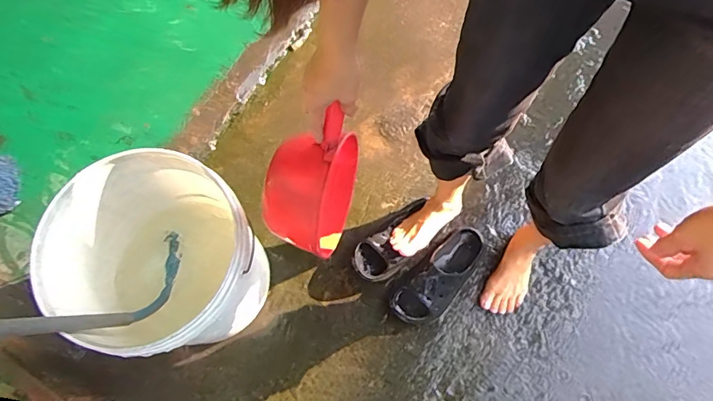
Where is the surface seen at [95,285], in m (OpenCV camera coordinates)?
(-0.460, 0.151, 0.800)

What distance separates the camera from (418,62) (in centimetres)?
119.5

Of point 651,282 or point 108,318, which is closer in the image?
point 108,318

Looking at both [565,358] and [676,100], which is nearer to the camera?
[676,100]

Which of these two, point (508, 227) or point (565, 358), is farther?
point (508, 227)

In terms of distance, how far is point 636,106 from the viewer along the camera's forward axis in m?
0.467

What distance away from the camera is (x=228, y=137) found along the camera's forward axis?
1.110 m

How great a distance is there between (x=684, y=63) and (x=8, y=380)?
1.015 m

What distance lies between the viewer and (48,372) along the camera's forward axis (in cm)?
80.8

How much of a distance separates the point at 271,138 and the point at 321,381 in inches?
22.60

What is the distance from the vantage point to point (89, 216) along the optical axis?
746 mm

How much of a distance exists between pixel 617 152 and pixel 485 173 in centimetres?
25.5

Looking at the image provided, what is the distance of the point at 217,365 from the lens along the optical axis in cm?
93.6

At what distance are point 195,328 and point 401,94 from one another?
0.772 m

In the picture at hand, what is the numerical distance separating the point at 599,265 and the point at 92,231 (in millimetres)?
1010

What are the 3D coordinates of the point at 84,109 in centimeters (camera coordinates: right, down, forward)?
(-60.2, -20.2, 100.6)

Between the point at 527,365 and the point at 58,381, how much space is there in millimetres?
897

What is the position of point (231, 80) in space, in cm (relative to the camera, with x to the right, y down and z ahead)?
(-31.5, -30.4, 114.6)

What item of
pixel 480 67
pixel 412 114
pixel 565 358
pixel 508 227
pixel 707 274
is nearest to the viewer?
pixel 707 274

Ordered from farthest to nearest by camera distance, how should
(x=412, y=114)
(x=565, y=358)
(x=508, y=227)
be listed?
(x=412, y=114) → (x=508, y=227) → (x=565, y=358)

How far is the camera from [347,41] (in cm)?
46.5

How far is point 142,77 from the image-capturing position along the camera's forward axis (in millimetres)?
1079

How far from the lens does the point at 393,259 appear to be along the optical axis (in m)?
0.941
